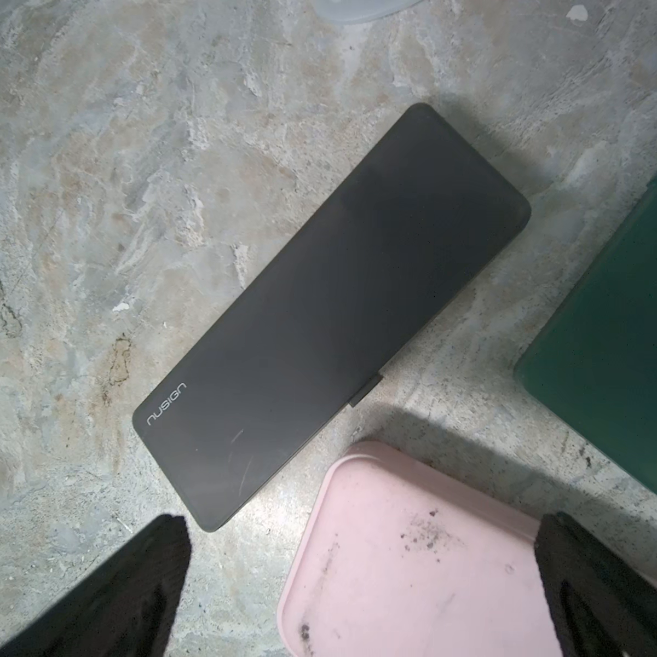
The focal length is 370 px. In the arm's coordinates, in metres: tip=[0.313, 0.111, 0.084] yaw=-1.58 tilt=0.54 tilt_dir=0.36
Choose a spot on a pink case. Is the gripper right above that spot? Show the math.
Pink case: at (414, 576)
Where the gripper would land: (382, 462)
Error right in the picture ≈ 0.013 m
Error up in the picture ≈ -0.039 m
Picture right, in the arm's axes = (cos(yaw), sin(yaw)) = (cos(-1.58), sin(-1.58)) = (-0.009, -1.000)
Picture up, in the arm's axes = (-sin(yaw), cos(yaw)) = (1.000, -0.009)
Move = error right × picture right + error up × picture up = 0.013 × (-0.009, -1.000) + (-0.039) × (1.000, -0.009) = (-0.039, -0.013) m
New position = tip + move = (0.313, 0.111) + (-0.039, -0.013) = (0.274, 0.098) m
Distance to move = √((-0.039)² + (-0.013)²) = 0.041 m
Lined up (within 0.02 m)? 0.041 ≥ 0.02, so no
